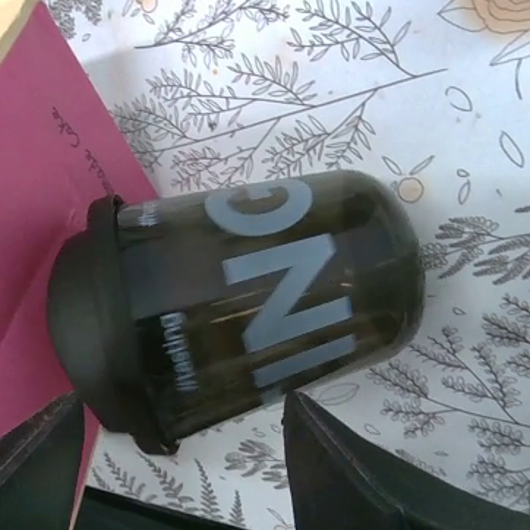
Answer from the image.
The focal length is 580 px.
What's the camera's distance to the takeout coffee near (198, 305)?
Roughly 15.7 cm from the viewpoint.

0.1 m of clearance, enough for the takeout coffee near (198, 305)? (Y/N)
Y.

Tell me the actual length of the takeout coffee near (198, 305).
11.7 cm end to end.

